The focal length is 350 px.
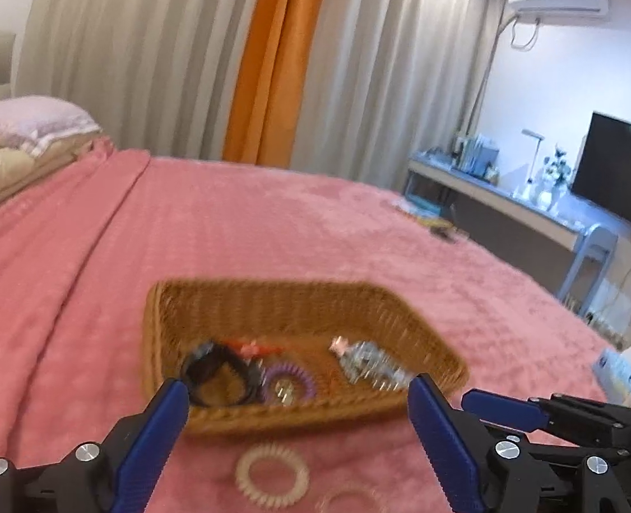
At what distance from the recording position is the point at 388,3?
1.82 meters

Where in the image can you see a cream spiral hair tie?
(270, 475)

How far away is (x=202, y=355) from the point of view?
0.25m

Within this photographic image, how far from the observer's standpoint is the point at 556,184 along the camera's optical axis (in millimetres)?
1695

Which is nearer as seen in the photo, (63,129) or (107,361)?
(107,361)

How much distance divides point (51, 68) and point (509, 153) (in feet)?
9.65

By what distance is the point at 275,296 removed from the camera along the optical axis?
37.7cm

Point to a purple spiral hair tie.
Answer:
[292,373]

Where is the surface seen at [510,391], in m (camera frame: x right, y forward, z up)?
(0.255, 0.371, -0.167)

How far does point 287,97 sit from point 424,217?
118.1cm

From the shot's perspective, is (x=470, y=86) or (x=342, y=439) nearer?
(x=342, y=439)

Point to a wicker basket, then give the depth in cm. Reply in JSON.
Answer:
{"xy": [243, 420], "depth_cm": 19.6}

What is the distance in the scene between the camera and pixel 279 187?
44.56 inches

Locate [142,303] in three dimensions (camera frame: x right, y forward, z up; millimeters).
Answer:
(-206, 373, -52)

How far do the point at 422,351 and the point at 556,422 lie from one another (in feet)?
0.65

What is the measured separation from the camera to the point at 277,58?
179.4 cm

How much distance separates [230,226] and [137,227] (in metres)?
0.19

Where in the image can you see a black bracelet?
(210, 369)

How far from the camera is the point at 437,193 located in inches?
97.12

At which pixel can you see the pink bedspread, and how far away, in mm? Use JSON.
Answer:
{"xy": [19, 369], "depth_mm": 207}

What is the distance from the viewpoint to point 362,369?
33.0cm

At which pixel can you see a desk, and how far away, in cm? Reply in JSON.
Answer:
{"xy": [495, 195], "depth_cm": 162.3}
